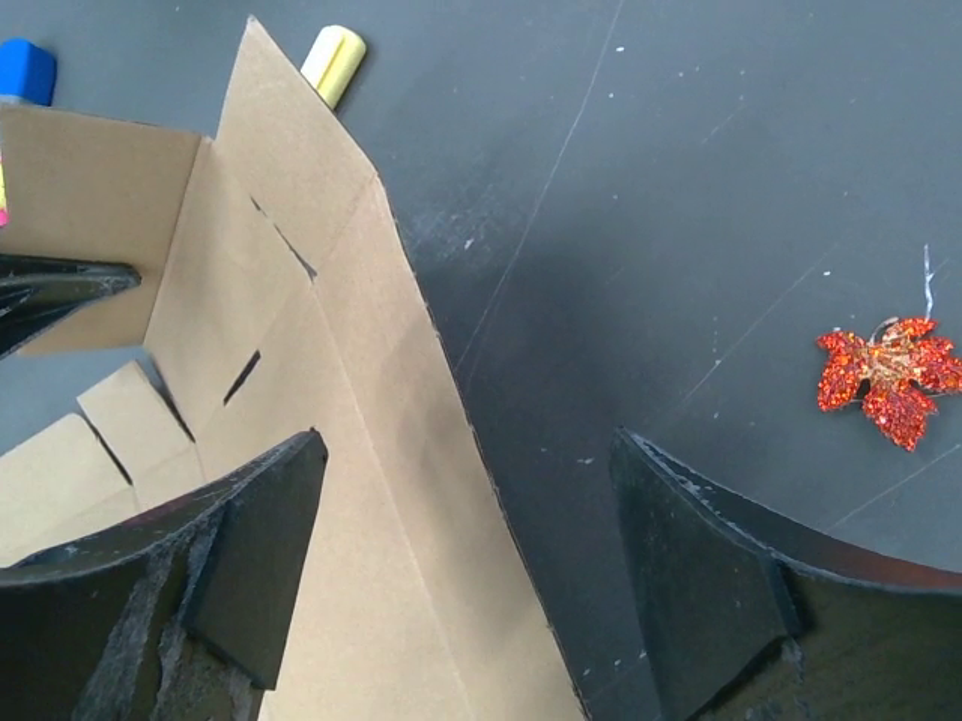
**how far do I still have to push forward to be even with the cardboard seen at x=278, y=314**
7.8 centimeters

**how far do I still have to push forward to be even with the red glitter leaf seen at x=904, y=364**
4.7 centimeters

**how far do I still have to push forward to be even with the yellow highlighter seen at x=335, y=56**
23.3 centimeters

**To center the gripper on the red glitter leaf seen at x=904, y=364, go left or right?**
right

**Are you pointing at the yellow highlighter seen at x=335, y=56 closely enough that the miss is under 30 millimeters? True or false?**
false

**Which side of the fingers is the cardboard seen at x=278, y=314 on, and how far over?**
7.2 centimeters to the left

